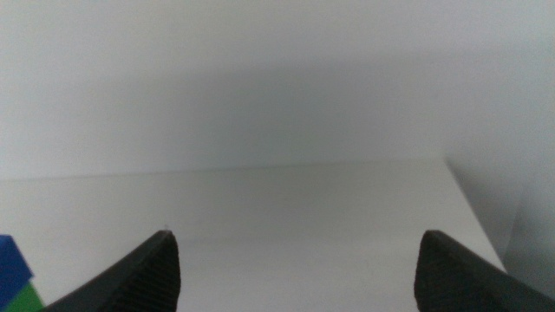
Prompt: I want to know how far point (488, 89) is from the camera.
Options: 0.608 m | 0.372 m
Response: 0.608 m

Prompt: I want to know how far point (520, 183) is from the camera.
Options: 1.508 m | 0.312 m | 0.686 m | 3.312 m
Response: 0.686 m

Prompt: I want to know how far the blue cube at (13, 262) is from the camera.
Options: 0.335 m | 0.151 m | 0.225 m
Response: 0.335 m

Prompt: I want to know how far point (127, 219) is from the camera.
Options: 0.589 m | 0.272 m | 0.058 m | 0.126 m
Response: 0.589 m

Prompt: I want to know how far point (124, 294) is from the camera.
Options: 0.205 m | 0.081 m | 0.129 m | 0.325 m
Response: 0.081 m

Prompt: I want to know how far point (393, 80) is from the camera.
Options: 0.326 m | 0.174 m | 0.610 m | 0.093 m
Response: 0.610 m

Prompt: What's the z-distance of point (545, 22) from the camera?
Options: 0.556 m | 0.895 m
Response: 0.556 m

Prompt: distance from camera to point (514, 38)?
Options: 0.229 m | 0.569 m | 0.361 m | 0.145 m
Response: 0.569 m

